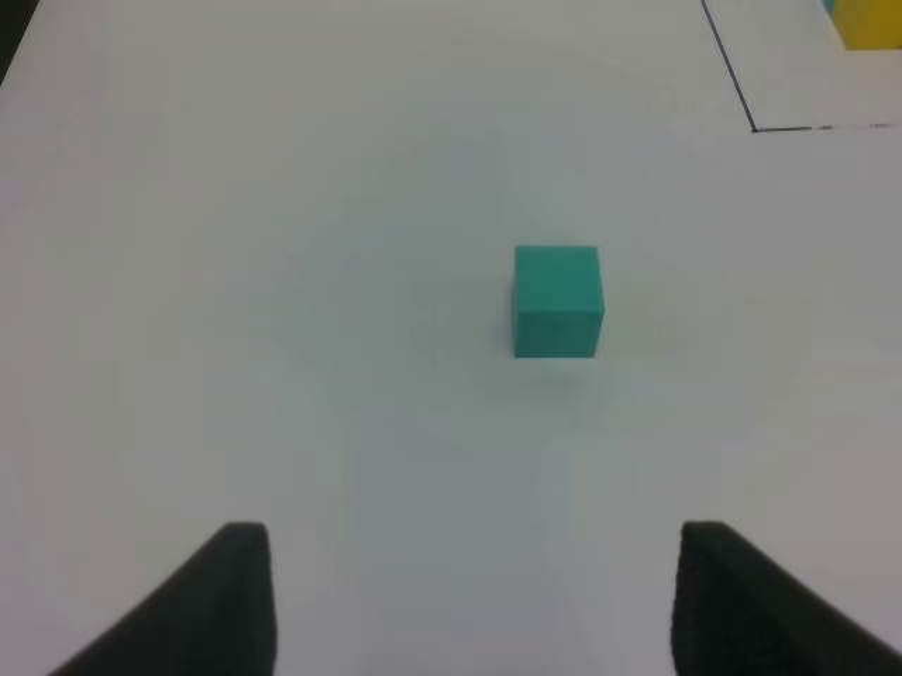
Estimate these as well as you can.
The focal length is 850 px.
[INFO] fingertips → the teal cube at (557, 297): 28 centimetres
